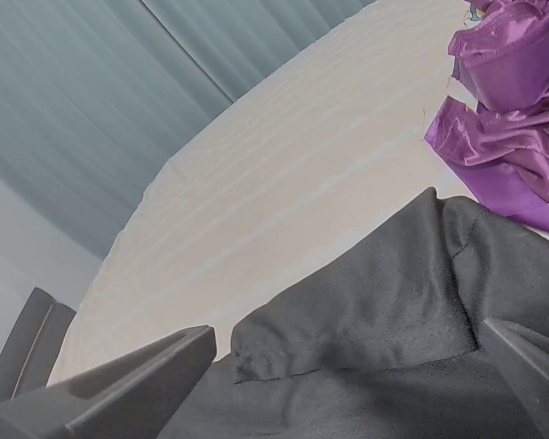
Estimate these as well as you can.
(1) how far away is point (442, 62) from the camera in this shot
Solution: 0.259 m.
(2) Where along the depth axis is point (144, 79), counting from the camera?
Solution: 1.338 m.
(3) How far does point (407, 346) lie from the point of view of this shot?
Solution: 0.119 m.
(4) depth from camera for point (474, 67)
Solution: 0.125 m.
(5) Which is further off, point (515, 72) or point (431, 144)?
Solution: Point (431, 144).
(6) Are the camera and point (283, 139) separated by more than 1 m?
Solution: Nope.
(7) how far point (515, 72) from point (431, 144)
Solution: 0.091 m.
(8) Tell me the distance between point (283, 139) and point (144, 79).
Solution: 1.275 m.
